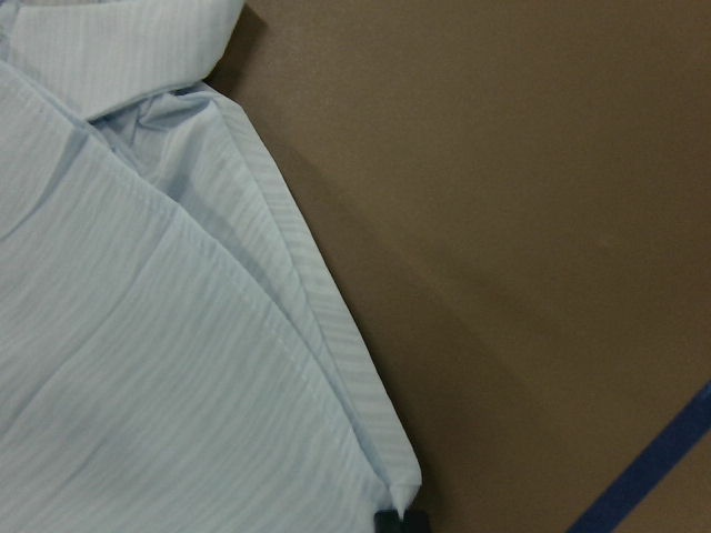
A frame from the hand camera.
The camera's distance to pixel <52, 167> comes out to twenty-one centimetres.
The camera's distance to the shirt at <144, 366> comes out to nineteen centimetres.
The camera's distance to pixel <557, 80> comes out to eighteen centimetres.
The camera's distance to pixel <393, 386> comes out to eighteen centimetres.
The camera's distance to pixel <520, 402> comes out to seventeen centimetres.
